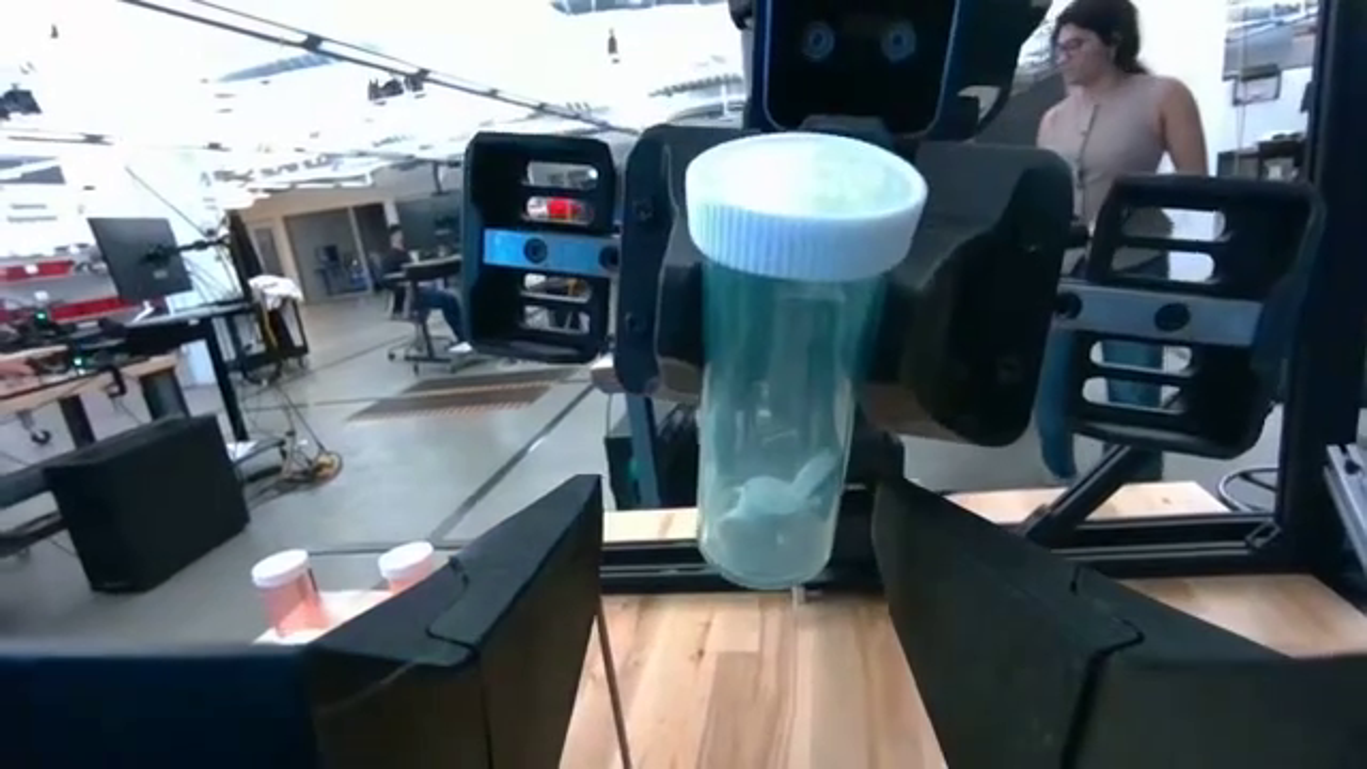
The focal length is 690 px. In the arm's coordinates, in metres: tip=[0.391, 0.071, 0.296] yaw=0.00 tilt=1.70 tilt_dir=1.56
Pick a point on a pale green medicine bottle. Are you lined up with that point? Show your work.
Pale green medicine bottle: pixel (789, 366)
Going straight down, the gripper lands at: (759, 562)
Gap right in the image ≈ 0.006 m
Gap up in the image ≈ -0.018 m, after correcting for the viewing angle (in raw pixels, the point is above the landing spot)
Image right, in the arm's axes = (cos(yaw), sin(yaw)) = (cos(0.00), sin(0.00)) = (1.000, 0.000)
Image up, in the arm's axes = (-sin(yaw), cos(yaw)) = (0.000, 1.000)
Move = gap right · image right + gap up · image up = 0.006 · (1.000, 0.000) + (-0.018) · (0.000, 1.000) = (0.006, -0.018) m
New position = tip + move = (0.391, 0.071) + (0.006, -0.018) = (0.397, 0.053) m
Length of the move = √(0.006² + (-0.018)²) = 0.019 m
Lined up (within 0.02 m)? 0.019 < 0.02, so yes
